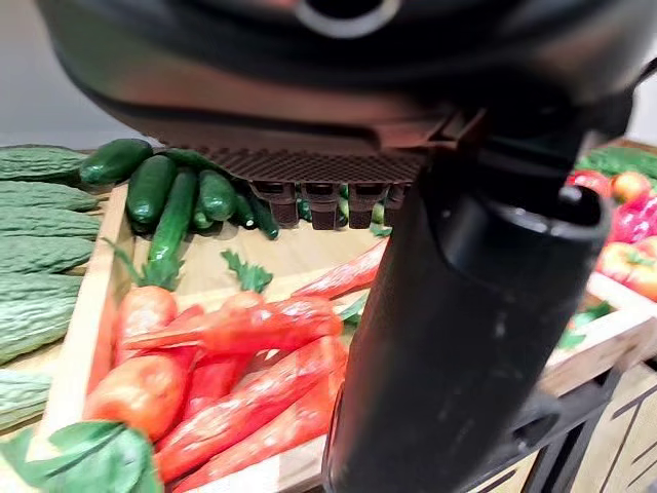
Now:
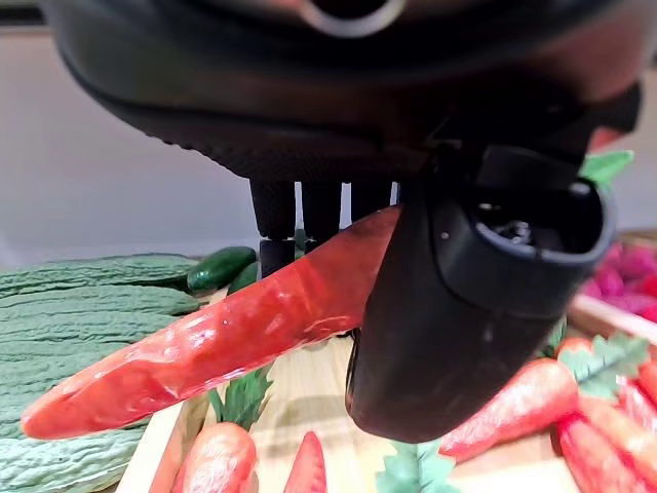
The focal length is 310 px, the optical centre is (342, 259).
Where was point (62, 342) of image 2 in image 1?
out of view
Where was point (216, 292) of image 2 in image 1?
[114, 187]
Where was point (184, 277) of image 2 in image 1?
[74, 172]
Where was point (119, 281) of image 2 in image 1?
[0, 177]
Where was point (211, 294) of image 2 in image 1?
[110, 190]
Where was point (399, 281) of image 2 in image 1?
on the gripper
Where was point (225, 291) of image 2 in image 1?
[125, 186]
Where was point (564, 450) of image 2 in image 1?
hidden
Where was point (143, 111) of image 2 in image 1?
on the gripper
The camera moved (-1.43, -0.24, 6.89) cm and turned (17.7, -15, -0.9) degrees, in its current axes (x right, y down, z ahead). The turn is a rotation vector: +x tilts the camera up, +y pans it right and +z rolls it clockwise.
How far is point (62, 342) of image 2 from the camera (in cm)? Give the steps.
Same point in image 1: out of view, so can't triangulate
Depth ≈ 27.4 cm
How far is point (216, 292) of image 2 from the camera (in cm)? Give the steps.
Same point in image 1: (114, 187)
Lens distortion: small
Corrected for the turn = (114, 187) rotated by (-17.7, 15, 0.9) degrees = (225, 285)
Disparity in x = 225 - 216 = 9 px, too small to triangulate
Depth ≈ 37.6 cm
